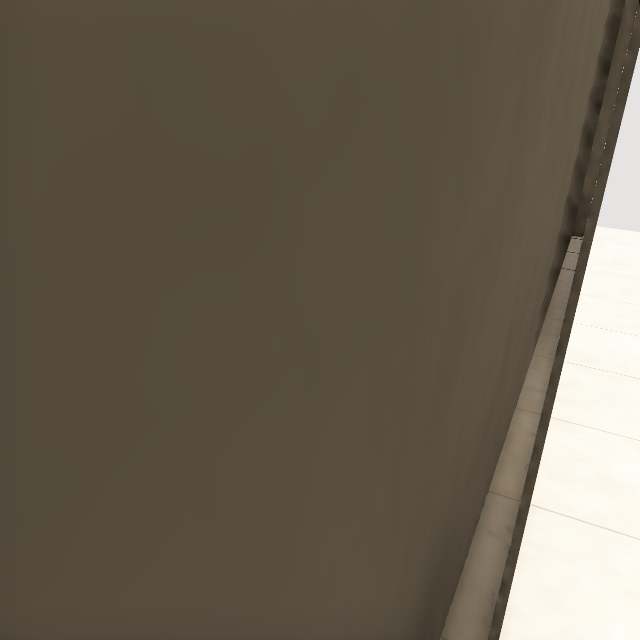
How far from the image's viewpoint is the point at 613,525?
5.709 ft

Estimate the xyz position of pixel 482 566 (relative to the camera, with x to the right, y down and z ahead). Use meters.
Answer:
(0.428, 0.649, 1.553)

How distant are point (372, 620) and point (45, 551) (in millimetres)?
472

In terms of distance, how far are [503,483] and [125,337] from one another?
6.328ft

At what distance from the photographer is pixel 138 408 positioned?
0.161m

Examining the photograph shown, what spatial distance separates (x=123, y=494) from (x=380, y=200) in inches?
7.93

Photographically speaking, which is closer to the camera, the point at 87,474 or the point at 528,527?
the point at 87,474

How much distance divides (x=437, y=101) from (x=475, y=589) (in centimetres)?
141.3

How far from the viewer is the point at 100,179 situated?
0.131m

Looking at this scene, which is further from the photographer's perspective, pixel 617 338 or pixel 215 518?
pixel 617 338

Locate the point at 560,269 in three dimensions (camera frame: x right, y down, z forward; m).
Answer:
(1.750, -0.367, 4.294)

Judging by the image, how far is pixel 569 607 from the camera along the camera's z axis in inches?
56.93

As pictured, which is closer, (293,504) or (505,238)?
(293,504)

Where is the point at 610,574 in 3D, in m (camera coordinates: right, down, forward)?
(0.767, 0.672, 1.557)

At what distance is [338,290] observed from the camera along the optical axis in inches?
11.05

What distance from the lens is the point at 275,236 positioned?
8.33 inches

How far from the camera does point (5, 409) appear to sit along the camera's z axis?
0.121 m

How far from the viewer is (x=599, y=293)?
3.880 metres

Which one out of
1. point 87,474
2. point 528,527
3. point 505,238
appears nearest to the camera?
point 87,474

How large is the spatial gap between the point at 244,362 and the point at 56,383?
3.34 inches

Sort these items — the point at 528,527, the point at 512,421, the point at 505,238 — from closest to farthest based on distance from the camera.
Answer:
the point at 505,238
the point at 528,527
the point at 512,421

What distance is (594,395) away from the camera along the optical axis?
98.87 inches

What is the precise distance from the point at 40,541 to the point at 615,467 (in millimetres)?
2216
